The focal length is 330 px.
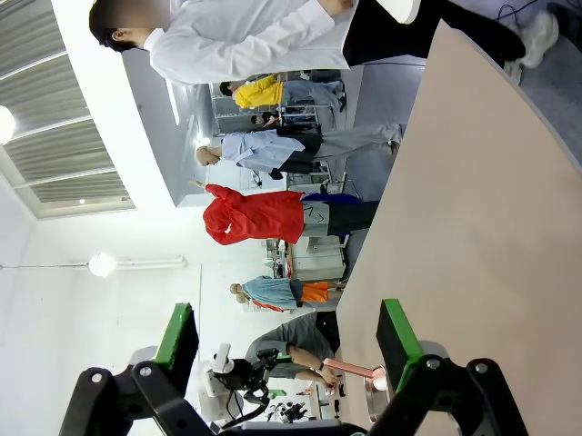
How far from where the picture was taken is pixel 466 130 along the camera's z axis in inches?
15.08

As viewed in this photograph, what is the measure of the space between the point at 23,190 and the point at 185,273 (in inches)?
130.93

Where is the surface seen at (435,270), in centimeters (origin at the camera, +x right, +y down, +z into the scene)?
(23.4, 7.7, 49.9)

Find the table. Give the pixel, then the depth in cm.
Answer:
(473, 228), 38.9 cm

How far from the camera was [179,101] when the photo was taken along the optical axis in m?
3.874

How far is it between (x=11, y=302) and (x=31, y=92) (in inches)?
107.54

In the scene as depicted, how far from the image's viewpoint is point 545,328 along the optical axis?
249 millimetres

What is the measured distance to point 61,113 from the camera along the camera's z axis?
10.052 ft

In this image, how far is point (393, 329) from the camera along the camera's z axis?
0.113 meters

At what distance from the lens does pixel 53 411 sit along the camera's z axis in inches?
123.83

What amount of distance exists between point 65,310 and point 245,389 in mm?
5037

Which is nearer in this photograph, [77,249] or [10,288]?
[10,288]

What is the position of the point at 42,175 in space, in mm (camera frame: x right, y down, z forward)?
(-3561, -675, 3721)

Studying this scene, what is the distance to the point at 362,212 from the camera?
2536mm

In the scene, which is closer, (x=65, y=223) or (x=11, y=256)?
(x=11, y=256)

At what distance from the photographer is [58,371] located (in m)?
3.605

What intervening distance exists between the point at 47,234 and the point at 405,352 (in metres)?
5.800

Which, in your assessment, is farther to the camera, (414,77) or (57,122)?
(57,122)
